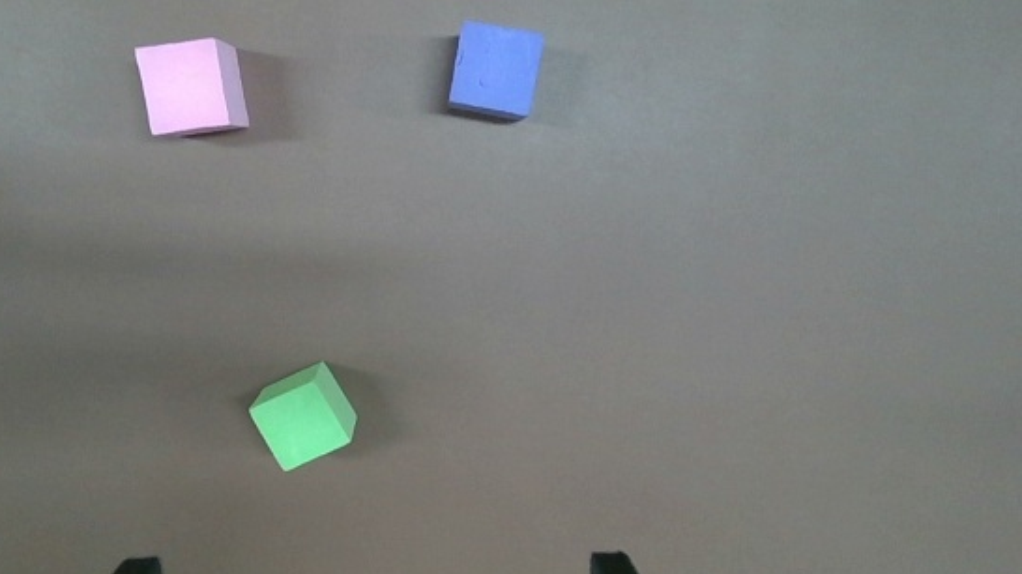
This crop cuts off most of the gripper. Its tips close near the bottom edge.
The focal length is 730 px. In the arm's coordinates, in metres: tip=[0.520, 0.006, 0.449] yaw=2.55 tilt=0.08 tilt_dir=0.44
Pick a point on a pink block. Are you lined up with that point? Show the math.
Pink block: at (188, 77)
Spot straight below the gripper: (430, 274)
Gap right in the image: about -0.171 m
Gap up in the image: about 0.152 m
Image right, in the arm's axes = (cos(yaw), sin(yaw)) = (cos(2.55), sin(2.55)) = (-0.830, 0.558)
Image up, in the arm's axes = (-sin(yaw), cos(yaw)) = (-0.558, -0.830)
Move = gap right * image right + gap up * image up = -0.171 * (-0.830, 0.558) + 0.152 * (-0.558, -0.830) = (0.057, -0.222) m
Goal = tip + move = (0.520, 0.006) + (0.057, -0.222) = (0.577, -0.216) m
Length of the move = sqrt(0.057^2 + (-0.222)^2) = 0.229 m
Lined up (within 0.02 m)? 0.229 >= 0.02, so no
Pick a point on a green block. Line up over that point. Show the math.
Green block: at (304, 417)
Spot straight below the gripper: (430, 274)
Gap right in the image: about -0.098 m
Gap up in the image: about -0.104 m
Image right, in the arm's axes = (cos(yaw), sin(yaw)) = (cos(2.55), sin(2.55)) = (-0.830, 0.558)
Image up, in the arm's axes = (-sin(yaw), cos(yaw)) = (-0.558, -0.830)
Move = gap right * image right + gap up * image up = -0.098 * (-0.830, 0.558) + (-0.104) * (-0.558, -0.830) = (0.139, 0.032) m
Goal = tip + move = (0.520, 0.006) + (0.139, 0.032) = (0.659, 0.038) m
Length of the move = sqrt(0.139^2 + 0.032^2) = 0.143 m
Lined up before the move (within 0.02 m)? 0.143 >= 0.02, so no
